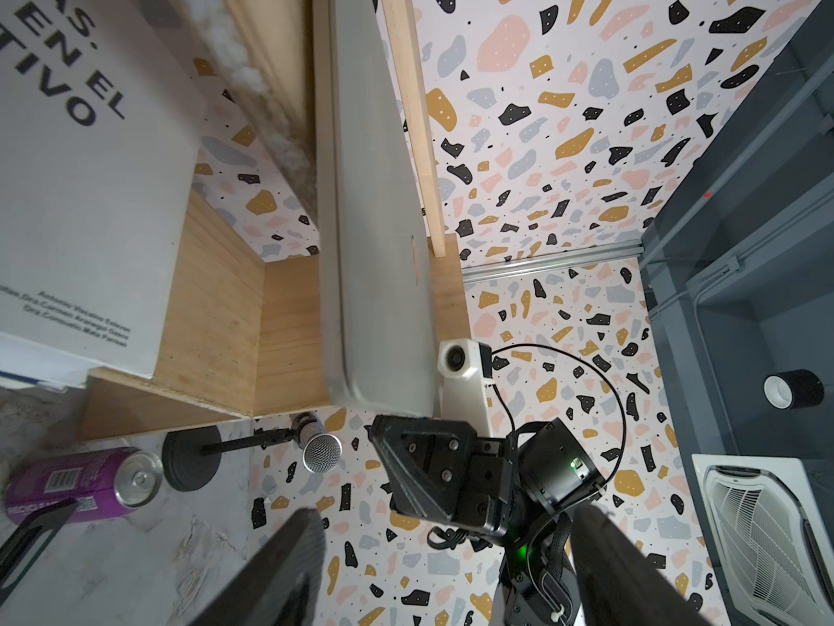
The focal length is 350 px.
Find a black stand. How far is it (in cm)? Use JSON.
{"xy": [193, 448], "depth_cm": 55.5}
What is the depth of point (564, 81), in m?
0.439
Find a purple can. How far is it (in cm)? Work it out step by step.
Pixel: (112, 479)
Opposite edges: (79, 454), (89, 520)
Size in pixels = sqrt((89 - 79)^2 + (520 - 454)^2) = 67 px
True size: about 6.2 cm
Distance from the camera = focal length * true size / size in pixels = 350 * 6.2 / 67 = 32.4 cm
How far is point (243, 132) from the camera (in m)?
0.438
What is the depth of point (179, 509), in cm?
53.6
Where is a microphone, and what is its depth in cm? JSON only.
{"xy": [321, 446], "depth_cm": 47.9}
